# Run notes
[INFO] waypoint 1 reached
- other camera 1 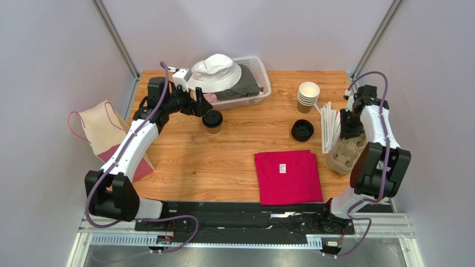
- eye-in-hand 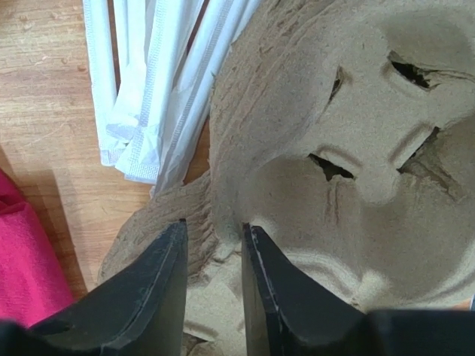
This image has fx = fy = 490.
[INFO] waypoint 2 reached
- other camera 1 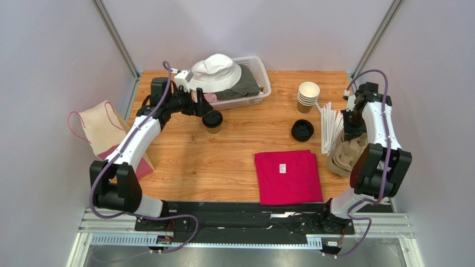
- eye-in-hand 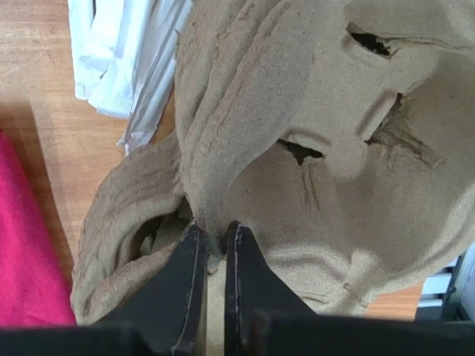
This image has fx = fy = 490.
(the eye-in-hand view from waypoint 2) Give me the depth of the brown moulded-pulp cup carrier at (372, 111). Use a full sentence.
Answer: The camera is separated from the brown moulded-pulp cup carrier at (372, 111) by 19.8 cm.
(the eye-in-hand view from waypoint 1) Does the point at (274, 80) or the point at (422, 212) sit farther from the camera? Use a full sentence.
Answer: From the camera's viewpoint, the farther of the point at (274, 80) and the point at (422, 212) is the point at (422, 212).
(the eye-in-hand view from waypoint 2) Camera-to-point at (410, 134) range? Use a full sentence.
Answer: The estimated depth of the point at (410, 134) from the camera is 19.0 cm.
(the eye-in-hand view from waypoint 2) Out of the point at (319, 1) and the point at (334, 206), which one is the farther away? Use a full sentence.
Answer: Of the point at (319, 1) and the point at (334, 206), the camera is farther from the point at (334, 206).
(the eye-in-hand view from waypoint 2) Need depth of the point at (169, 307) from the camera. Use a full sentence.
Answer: From where the picture was taken, the point at (169, 307) is about 8.2 cm away.
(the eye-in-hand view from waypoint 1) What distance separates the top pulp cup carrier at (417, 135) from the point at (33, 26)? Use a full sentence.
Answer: The 3D distance between the top pulp cup carrier at (417, 135) and the point at (33, 26) comes to 16.6 cm.
